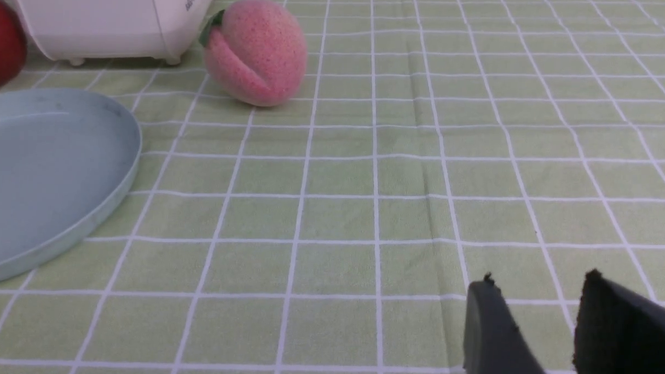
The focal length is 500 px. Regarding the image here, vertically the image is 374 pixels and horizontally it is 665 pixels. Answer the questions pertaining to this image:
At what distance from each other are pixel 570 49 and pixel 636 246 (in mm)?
239

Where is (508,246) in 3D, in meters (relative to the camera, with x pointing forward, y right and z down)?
(0.277, 0.099, 0.033)

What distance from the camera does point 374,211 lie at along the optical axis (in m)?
0.302

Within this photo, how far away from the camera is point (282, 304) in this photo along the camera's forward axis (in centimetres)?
25.4

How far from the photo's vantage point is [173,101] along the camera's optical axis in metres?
0.404

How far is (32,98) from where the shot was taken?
1.274 feet

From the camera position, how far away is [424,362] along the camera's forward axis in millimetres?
226

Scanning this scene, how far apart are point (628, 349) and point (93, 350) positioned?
23.2 centimetres

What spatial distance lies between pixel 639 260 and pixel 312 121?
23.1 centimetres

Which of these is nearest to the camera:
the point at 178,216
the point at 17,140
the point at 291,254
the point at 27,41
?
the point at 291,254

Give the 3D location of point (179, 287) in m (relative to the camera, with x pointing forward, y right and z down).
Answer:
(0.265, -0.081, 0.054)

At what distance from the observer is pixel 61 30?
0.405 metres

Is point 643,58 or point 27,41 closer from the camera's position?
point 643,58

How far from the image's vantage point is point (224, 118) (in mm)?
385

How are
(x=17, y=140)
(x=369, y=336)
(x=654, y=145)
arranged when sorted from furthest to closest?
(x=17, y=140) > (x=654, y=145) > (x=369, y=336)

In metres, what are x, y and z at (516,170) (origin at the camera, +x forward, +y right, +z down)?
(0.326, 0.121, -0.011)

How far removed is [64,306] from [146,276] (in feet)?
0.136

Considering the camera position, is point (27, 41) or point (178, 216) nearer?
point (178, 216)

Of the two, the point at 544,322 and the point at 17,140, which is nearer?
the point at 544,322

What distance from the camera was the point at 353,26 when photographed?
501 millimetres

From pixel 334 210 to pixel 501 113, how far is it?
162mm

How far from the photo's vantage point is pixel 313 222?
29.7 centimetres

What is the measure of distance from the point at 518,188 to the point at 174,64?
0.312m
